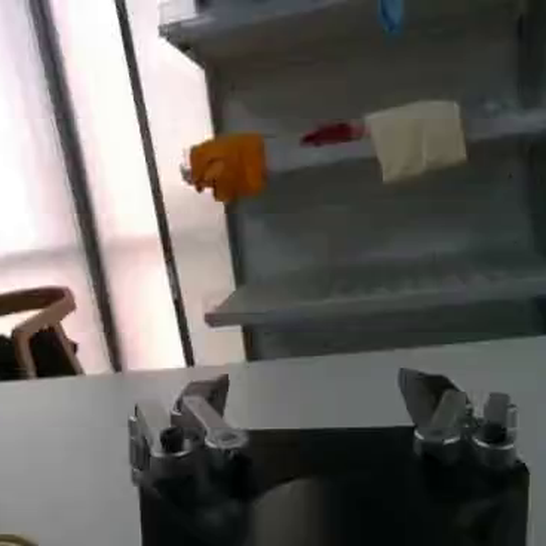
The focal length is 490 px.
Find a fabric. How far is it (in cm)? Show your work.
Position in the image: (416, 134)
Endpoints: (376, 150), (462, 128)
Size in pixels = sqrt((462 - 376)**2 + (150 - 128)**2) = 89 px
True size ~ 18.9 cm
Distance from the camera = focal length * true size / size in pixels = 490 * 18.9 / 89 = 104.1 cm
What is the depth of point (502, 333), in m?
1.463
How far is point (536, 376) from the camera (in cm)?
50.8
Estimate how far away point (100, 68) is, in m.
1.791
